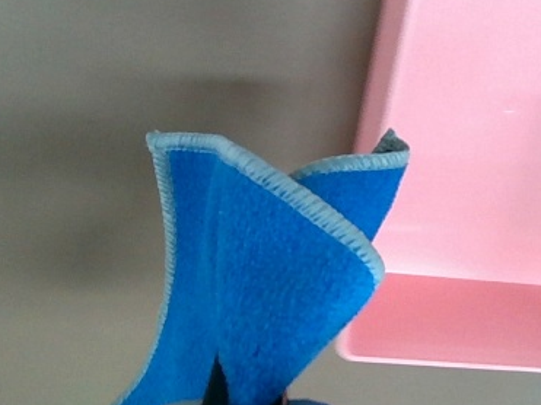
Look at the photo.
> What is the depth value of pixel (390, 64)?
32.5 cm
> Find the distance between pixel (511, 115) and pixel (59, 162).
34.6 cm
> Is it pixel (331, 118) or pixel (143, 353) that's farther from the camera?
pixel (143, 353)
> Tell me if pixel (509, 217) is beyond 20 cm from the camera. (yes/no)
yes
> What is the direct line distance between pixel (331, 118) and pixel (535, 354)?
23.1 cm
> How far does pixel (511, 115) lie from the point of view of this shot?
41.7 cm
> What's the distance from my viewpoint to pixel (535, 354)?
41.6 cm
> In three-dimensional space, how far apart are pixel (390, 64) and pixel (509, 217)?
20.8 cm
